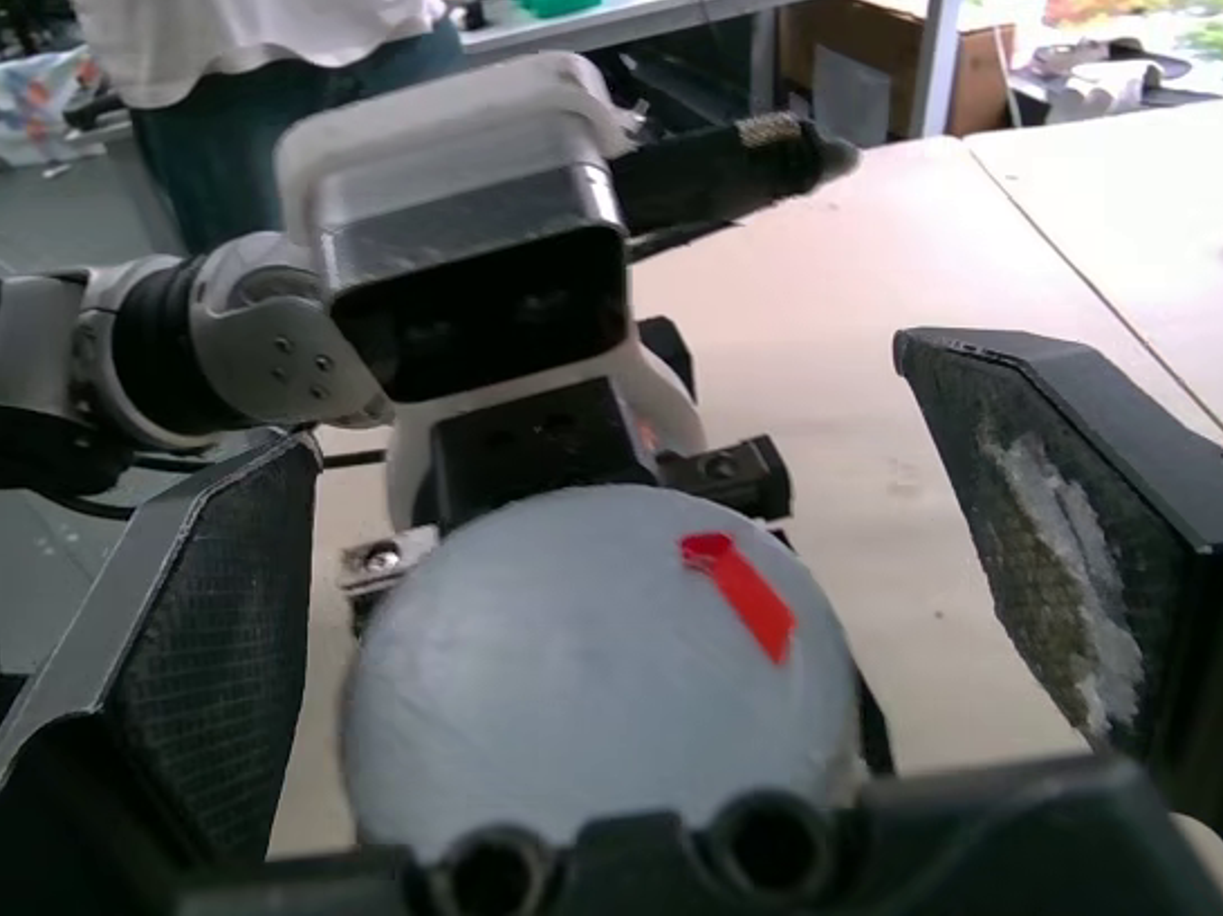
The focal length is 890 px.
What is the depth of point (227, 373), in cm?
25.4
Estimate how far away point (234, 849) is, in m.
0.069
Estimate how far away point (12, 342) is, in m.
0.266
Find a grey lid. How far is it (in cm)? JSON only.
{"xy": [555, 679], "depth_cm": 8.1}
